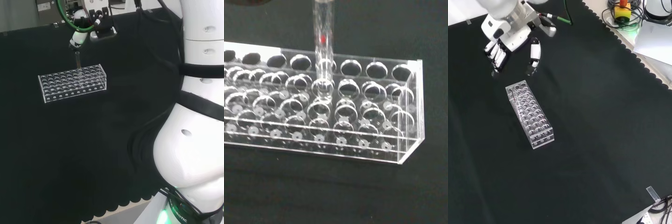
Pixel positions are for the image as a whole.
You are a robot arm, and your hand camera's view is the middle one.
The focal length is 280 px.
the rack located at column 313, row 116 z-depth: 12.1 inches.
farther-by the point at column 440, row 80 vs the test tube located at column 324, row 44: 3.9 inches.
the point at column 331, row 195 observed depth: 11.1 inches.
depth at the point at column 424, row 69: 14.1 inches.
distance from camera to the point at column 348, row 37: 14.8 inches.
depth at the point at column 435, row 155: 12.1 inches.
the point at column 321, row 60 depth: 10.5 inches.
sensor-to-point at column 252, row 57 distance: 13.7 inches.
